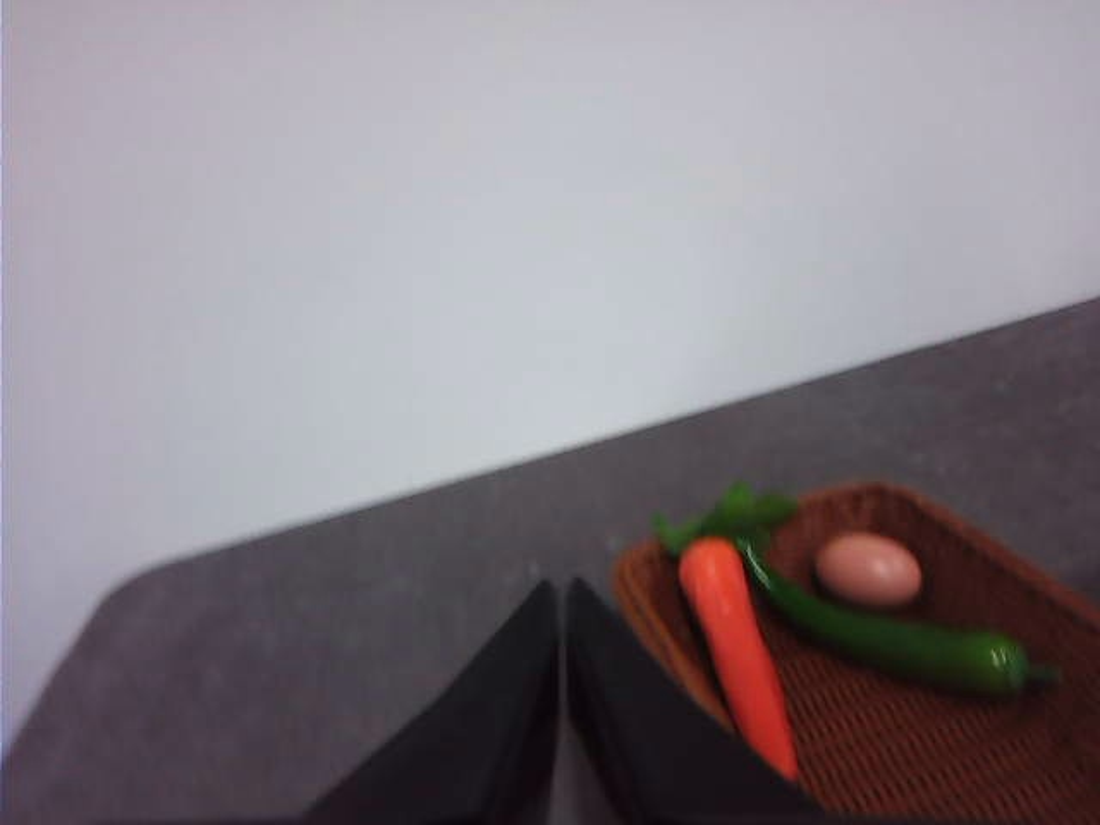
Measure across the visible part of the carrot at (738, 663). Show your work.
Physical size ≈ 2.9 cm
Edges: (715, 671), (769, 653)
Size in the image = √((769 − 715)² + (671 − 653)²) = 57 px
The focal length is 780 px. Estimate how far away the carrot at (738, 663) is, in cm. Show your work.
Distance from the camera = focal length × physical size / size in the image = 780 × 2.9 / 57 = 39.7 cm
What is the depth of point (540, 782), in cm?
10.3
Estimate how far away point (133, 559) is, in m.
0.737
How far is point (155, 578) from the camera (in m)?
0.720
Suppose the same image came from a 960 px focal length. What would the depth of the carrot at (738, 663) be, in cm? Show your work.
Distance from the camera = focal length × physical size / size in the image = 960 × 2.9 / 57 = 48.8 cm
